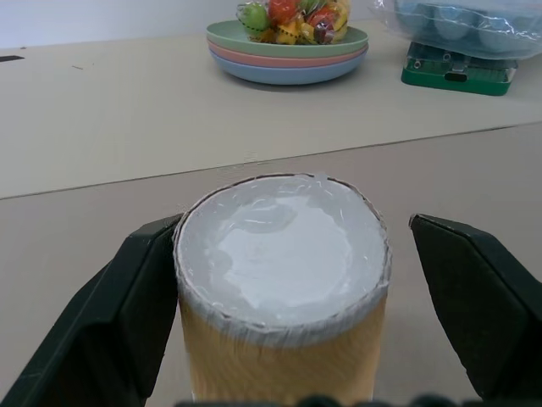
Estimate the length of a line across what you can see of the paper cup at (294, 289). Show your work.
True size ≈ 4.4 cm
Endpoints: (179, 289), (386, 289)
Apparent size = 386 - 179 = 207 px
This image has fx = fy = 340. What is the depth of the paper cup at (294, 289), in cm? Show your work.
Distance = focal length * true size / apparent size = 340 * 4.4 / 207 = 7.2 cm
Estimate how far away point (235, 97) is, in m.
0.349
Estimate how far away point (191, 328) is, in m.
0.074
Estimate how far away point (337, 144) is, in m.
0.269
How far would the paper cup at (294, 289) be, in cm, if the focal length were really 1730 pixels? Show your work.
Distance = focal length * true size / apparent size = 1730 * 4.4 / 207 = 36.8 cm
